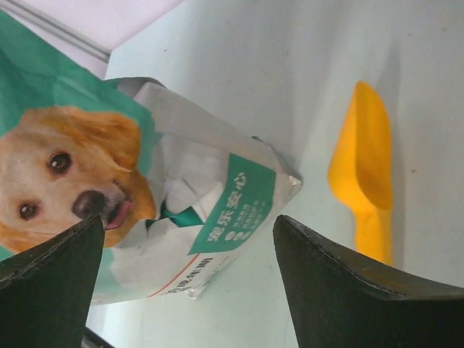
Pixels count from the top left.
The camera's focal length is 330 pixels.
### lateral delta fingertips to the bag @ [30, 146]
3.8 inches to the left

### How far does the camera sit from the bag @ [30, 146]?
~7.8 inches

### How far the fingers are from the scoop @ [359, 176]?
~7.5 inches

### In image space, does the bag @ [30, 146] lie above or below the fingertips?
above

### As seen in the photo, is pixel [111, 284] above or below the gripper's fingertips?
below

